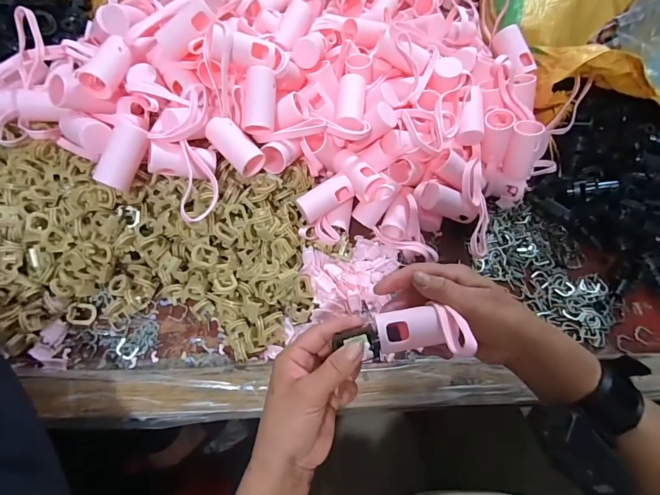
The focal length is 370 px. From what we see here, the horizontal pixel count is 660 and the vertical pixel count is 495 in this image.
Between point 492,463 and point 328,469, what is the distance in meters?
0.238

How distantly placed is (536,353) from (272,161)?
1.024 ft

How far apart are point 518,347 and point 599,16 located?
1.543 ft

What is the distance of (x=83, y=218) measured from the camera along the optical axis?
1.262ft

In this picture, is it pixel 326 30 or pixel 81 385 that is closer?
pixel 81 385

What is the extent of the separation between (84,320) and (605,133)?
641 mm

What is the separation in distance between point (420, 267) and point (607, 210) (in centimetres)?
26.5

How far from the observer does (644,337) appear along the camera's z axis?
42.1cm

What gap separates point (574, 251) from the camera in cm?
46.0

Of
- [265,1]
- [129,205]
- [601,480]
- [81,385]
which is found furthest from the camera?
[265,1]

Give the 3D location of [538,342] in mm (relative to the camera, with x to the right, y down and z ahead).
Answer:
(155, 71, 278)

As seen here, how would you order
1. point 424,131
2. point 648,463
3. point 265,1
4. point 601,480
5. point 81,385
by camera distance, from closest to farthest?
point 601,480, point 648,463, point 81,385, point 424,131, point 265,1

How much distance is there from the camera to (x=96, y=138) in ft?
1.185

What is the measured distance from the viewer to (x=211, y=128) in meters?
0.379

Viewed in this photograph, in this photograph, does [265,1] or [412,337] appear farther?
[265,1]

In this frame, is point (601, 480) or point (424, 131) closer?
point (601, 480)

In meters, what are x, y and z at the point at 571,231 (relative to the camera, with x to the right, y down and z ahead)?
(0.296, -0.020, 0.458)

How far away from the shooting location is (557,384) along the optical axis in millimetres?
283

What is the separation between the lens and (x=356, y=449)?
1.482 feet

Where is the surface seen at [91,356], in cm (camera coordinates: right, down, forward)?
(-24.1, 11.0, 37.8)

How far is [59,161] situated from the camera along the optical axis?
0.406 metres

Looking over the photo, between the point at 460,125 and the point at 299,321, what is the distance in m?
0.284

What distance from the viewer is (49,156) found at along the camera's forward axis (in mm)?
399
